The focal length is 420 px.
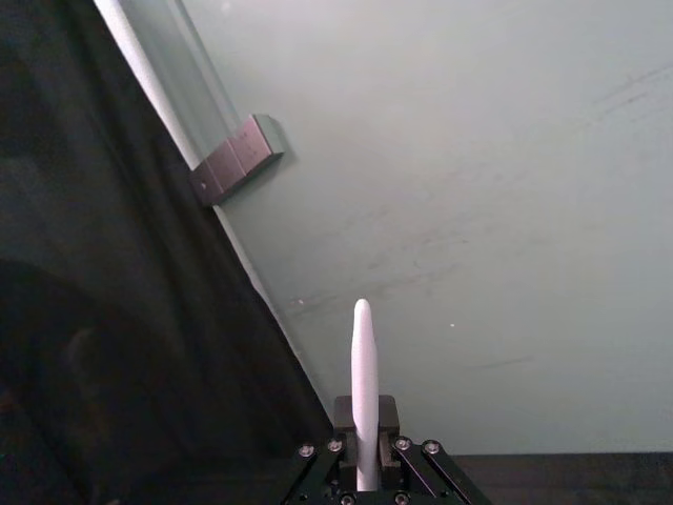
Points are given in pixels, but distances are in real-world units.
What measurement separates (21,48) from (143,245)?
46.3 cm

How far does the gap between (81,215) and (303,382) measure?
1.978ft

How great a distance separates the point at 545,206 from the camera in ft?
1.987

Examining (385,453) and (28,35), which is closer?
(385,453)

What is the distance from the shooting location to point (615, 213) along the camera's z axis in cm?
56.0

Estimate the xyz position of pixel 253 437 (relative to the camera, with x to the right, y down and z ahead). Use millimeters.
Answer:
(-187, 422, 948)

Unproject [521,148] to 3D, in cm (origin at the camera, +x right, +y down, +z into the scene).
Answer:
(27.0, -15.2, 59.9)

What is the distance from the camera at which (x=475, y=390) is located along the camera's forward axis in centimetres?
76.0

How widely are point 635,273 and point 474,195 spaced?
24.5 centimetres

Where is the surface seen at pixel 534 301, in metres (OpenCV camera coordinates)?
(0.316, 0.076, 0.654)

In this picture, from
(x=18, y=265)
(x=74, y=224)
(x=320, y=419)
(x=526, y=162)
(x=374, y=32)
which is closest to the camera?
(x=526, y=162)

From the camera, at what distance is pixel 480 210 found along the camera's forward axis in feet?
2.162

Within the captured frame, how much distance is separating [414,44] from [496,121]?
17.4 centimetres

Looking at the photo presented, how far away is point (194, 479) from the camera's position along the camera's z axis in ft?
2.417

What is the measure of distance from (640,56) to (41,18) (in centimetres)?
108.7

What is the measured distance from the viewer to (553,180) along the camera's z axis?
1.933 feet

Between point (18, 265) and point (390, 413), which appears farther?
point (18, 265)

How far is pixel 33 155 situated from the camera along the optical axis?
2.705 ft

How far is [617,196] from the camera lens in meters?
0.553

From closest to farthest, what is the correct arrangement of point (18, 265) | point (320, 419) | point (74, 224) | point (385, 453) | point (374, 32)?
point (385, 453) < point (374, 32) < point (18, 265) < point (74, 224) < point (320, 419)

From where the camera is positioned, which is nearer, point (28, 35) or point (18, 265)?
point (18, 265)

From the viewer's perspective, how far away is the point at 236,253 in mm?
991

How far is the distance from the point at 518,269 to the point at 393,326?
269 millimetres
